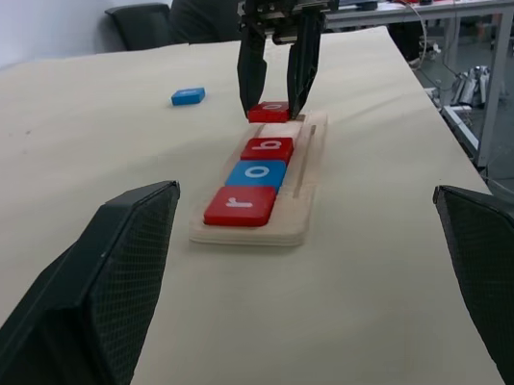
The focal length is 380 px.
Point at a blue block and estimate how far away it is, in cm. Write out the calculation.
Pixel: (189, 95)
Opposite edges: (170, 99), (204, 94)
Size in the image = √((204 - 170)² + (99 - 94)²) = 34 px
Actual size ≈ 3.9 cm
Distance from the camera = focal length × actual size / size in the image = 380 × 3.9 / 34 = 43.6 cm
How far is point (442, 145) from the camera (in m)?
0.276
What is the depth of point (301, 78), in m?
0.265
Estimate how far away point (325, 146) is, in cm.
29.3
